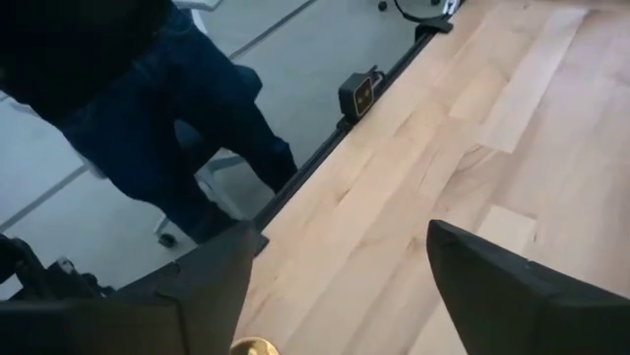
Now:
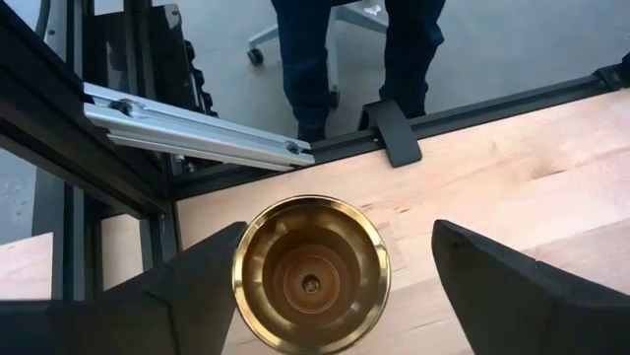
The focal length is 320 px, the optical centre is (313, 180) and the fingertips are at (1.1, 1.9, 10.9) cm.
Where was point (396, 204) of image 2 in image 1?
[268, 278]
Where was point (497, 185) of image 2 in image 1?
[321, 220]
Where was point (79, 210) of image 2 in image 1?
out of view
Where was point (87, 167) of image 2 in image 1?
out of view
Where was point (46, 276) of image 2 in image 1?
out of view
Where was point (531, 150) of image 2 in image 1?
[328, 188]
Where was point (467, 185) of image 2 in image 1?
[304, 234]
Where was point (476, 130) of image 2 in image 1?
[294, 198]
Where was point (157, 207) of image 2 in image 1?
out of view
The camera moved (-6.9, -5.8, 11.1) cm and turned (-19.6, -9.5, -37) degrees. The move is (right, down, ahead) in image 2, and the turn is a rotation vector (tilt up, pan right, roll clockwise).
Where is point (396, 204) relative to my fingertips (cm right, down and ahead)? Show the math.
Match in image 1: (268, 278)
Lens distortion: small
With the camera's turn undone = (268, 278) rotated by (19.6, 9.5, 37) degrees = (305, 144)
Parallax in x = 305 − 396 = -91 px
Pixels from centre = 305 − 313 = -8 px
Depth = (focal length × move right − pixels from centre × move ahead) / parallax = (320 × (-6.9) − (-8) × 11.1) / (-91) = (-2208 − (-88.8)) / (-91) = -2119.2 / (-91) = 23.3 cm
Right of the camera = (x − centre x) × depth / focal length = (396 − 313) × 23.3 / 320 = 6.0 cm
Down from the camera = (y − centre y) × depth / focal length = (204 − 180) × 23.3 / 320 = 1.7 cm
Offset = (right, down, depth) − fingertips = (6.0, 1.7, 23.3) − (1.1, 1.9, 10.9) = (4.9, -0.2, 12.4) cm
Would the fingertips close on that exact spot? no
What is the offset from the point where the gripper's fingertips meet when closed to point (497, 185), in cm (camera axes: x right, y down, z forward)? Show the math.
Match in image 1: (321, 220)
Lens distortion: small
With the camera's turn undone = (321, 220) rotated by (19.6, 9.5, 37) degrees = (381, 130)
Parallax in x = 381 − 497 = -116 px
Pixels from centre = 381 − 313 = 68 px
Depth = (focal length × move right − pixels from centre × move ahead) / parallax = (320 × (-6.9) − 68 × 11.1) / (-116) = (-2208 − 754.8) / (-116) = -2962.8 / (-116) = 25.5 cm
Right of the camera ≈ 14.8 cm
Down from the camera ≈ 0.5 cm
Offset = (right, down, depth) − fingertips = (14.8, 0.5, 25.5) − (1.1, 1.9, 10.9) = (13.7, -1.4, 14.6) cm
Would the fingertips close on that exact spot? no
